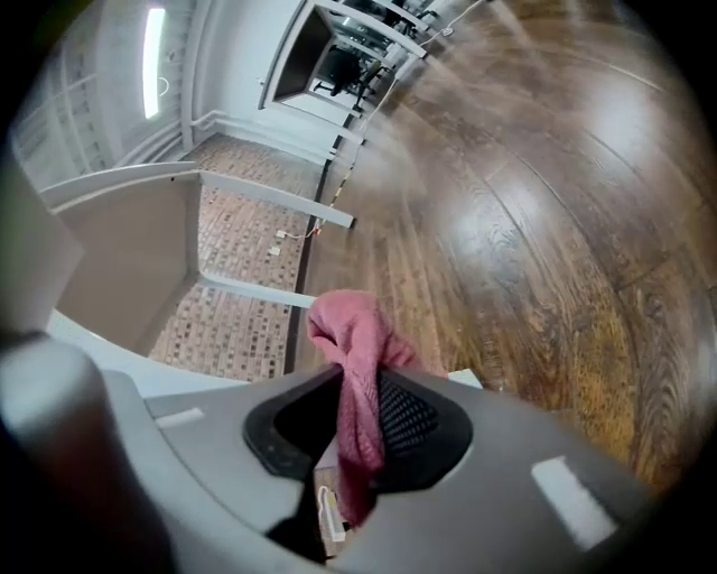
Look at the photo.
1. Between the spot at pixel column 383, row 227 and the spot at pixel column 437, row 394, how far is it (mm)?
They're about 464 mm apart.
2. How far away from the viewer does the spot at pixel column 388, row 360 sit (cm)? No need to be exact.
The spot at pixel column 388, row 360 sits about 11 cm away.
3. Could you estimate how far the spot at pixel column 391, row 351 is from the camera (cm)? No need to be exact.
Close to 11 cm.
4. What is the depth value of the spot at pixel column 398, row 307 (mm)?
That's 348 mm.
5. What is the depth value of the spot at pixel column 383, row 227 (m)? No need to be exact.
Roughly 0.48 m.
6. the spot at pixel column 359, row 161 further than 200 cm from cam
No.
